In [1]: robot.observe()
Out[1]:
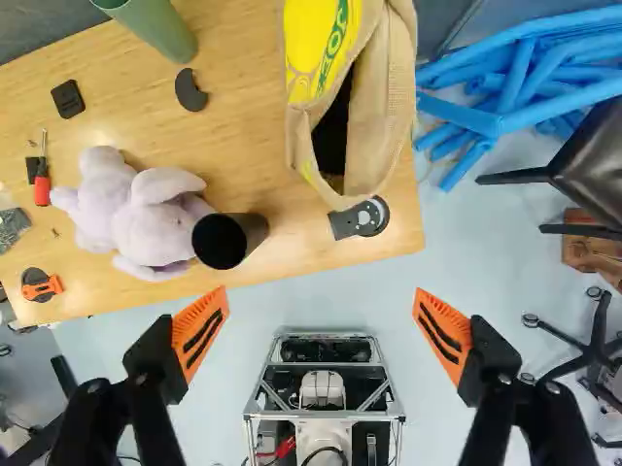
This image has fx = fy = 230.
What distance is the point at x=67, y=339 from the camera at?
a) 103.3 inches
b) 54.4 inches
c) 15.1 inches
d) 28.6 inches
b) 54.4 inches
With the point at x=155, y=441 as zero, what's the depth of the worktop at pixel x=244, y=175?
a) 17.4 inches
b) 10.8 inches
a) 17.4 inches
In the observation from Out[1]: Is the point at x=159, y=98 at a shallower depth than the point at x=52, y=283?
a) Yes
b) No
a) Yes
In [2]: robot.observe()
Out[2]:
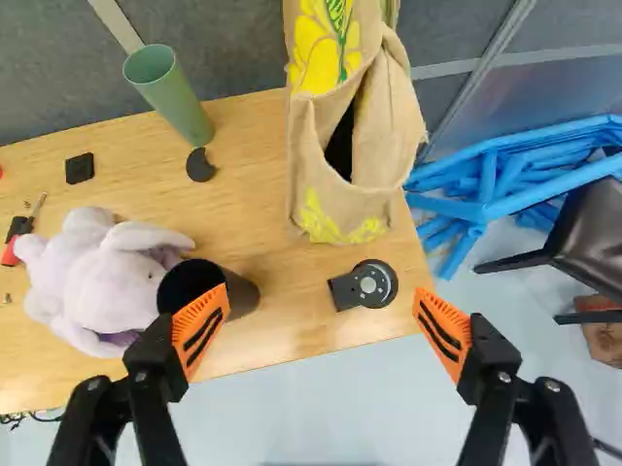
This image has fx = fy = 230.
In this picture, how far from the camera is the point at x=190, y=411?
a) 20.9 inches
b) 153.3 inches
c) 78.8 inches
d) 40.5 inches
d) 40.5 inches
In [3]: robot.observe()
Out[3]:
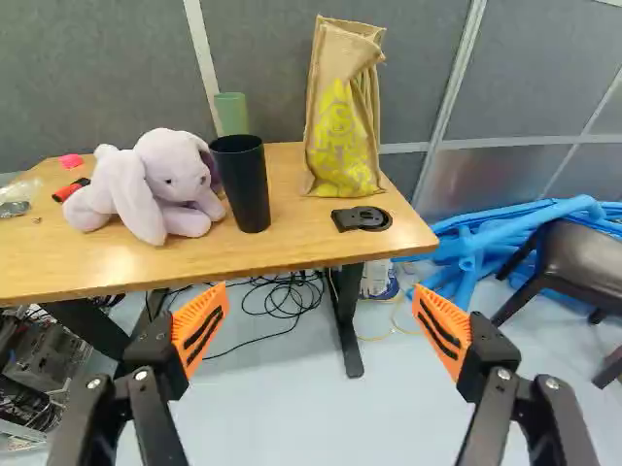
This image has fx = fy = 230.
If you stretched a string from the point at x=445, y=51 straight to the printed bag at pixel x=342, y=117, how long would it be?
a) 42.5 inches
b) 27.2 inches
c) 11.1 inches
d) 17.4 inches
b) 27.2 inches
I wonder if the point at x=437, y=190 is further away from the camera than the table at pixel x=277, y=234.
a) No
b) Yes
b) Yes
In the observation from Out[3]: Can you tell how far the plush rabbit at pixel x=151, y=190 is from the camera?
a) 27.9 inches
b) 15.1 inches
b) 15.1 inches
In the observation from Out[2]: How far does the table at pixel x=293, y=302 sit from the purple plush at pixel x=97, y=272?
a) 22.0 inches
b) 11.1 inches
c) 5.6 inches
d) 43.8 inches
b) 11.1 inches
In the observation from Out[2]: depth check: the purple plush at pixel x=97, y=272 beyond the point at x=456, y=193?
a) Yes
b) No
b) No
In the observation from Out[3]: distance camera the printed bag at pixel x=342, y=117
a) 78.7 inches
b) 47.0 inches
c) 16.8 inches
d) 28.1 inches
c) 16.8 inches
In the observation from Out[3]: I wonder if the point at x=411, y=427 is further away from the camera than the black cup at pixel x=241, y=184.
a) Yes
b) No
a) Yes
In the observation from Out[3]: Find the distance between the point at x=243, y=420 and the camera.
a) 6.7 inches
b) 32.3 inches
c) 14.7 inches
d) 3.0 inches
b) 32.3 inches
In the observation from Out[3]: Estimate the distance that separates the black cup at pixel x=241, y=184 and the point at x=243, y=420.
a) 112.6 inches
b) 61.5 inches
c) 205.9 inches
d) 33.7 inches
d) 33.7 inches
